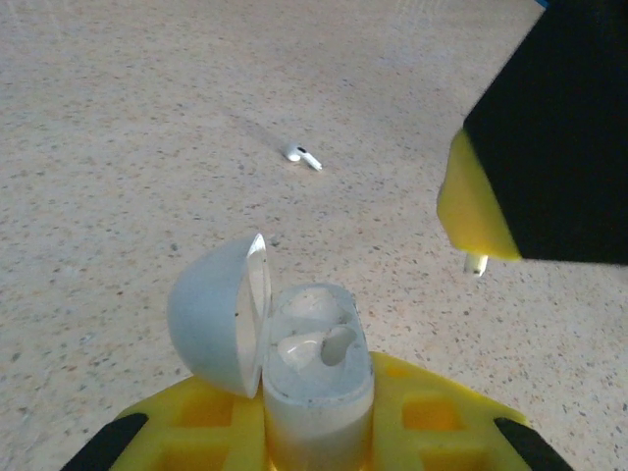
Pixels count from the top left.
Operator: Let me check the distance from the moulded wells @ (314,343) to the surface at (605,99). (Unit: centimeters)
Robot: My estimate is 6.9 centimeters.
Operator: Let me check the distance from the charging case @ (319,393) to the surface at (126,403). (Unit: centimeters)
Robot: My estimate is 16.4 centimeters.
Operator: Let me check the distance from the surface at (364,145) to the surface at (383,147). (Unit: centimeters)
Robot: My estimate is 1.8 centimeters.
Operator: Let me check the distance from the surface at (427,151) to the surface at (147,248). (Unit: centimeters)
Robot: My estimate is 25.3 centimeters.
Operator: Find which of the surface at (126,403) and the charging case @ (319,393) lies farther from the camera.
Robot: My answer is the surface at (126,403).
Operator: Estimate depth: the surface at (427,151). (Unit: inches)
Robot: The depth is 13.8 inches.
